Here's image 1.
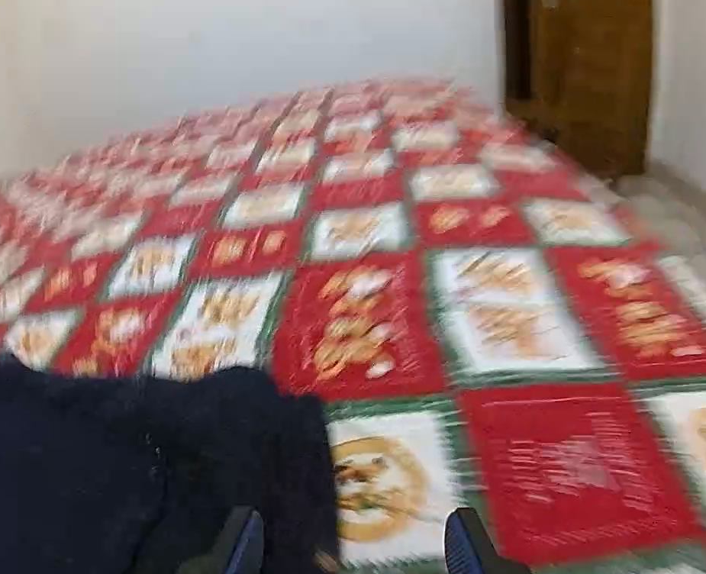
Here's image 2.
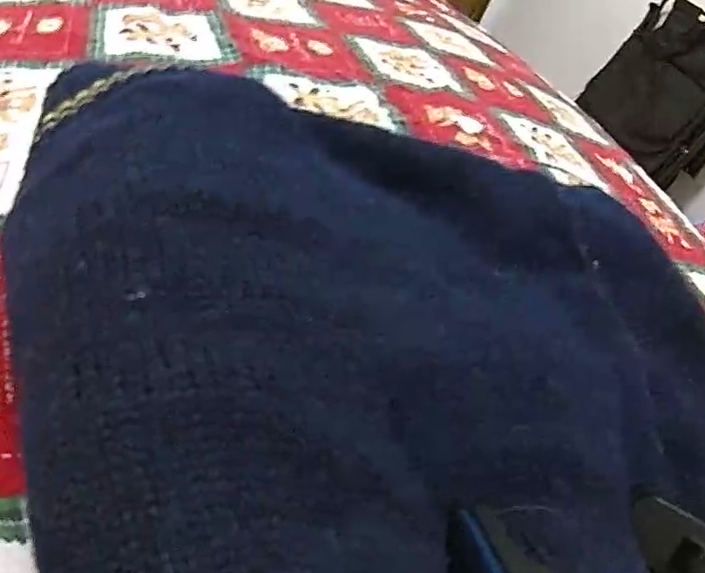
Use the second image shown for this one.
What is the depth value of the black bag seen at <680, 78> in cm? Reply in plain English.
Looks like 158.9 cm.
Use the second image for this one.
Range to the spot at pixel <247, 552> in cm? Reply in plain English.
6.0 cm, roughly.
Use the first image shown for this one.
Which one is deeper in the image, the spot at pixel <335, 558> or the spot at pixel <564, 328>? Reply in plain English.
The spot at pixel <564, 328> is more distant.
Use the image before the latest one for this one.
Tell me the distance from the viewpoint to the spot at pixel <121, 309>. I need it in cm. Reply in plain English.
36.2 cm, roughly.
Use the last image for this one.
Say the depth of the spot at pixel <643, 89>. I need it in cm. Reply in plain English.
Maybe 174.7 cm.
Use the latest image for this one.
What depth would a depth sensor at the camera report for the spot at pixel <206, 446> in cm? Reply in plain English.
It's roughly 6.9 cm from the lens.
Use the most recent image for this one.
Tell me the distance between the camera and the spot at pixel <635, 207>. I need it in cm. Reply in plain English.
Approximately 34.6 cm.
